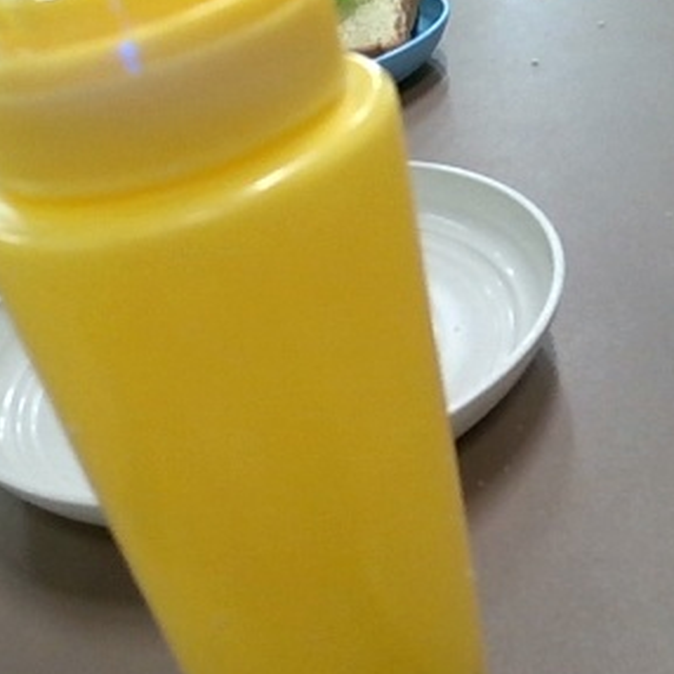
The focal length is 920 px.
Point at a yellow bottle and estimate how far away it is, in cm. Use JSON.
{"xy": [189, 217], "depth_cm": 7.7}
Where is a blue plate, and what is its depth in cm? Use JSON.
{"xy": [413, 53], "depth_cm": 47.1}
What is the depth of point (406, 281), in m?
0.093
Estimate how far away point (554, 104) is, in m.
0.430
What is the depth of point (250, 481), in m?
0.095
